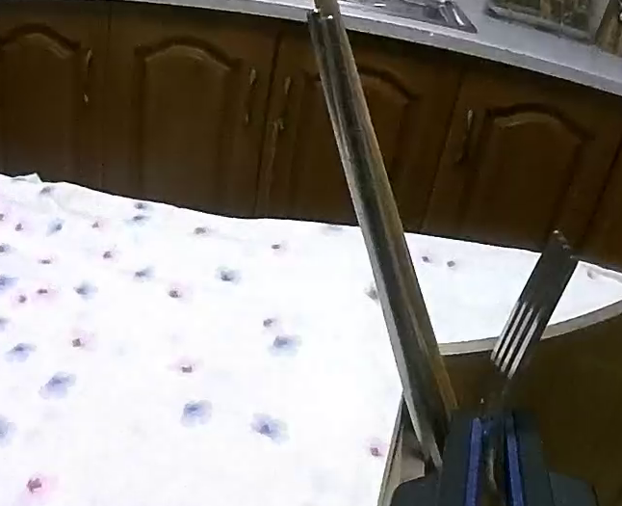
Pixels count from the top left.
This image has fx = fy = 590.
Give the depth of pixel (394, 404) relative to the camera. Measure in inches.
13.5 inches
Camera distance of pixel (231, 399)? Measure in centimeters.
33.4 centimeters
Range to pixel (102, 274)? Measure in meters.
0.412 meters
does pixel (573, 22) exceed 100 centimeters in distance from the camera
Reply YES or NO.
YES
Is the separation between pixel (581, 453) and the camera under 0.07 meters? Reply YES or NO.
NO
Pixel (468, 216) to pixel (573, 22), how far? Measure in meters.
0.710 meters
